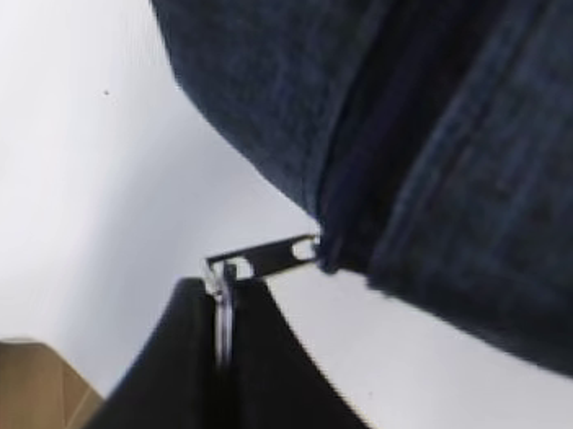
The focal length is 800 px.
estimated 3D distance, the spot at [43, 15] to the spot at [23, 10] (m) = 0.02
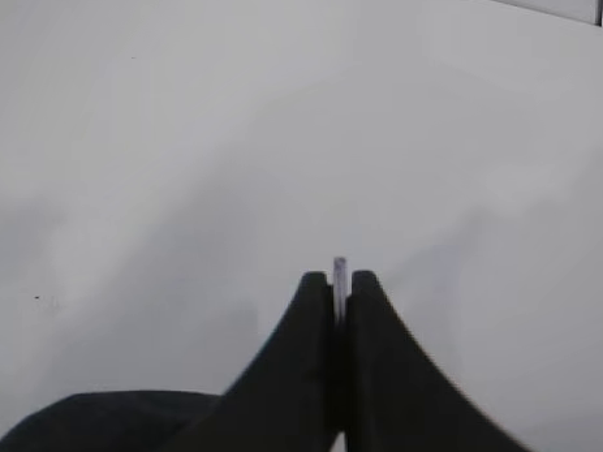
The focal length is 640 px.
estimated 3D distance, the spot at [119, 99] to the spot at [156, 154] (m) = 0.07
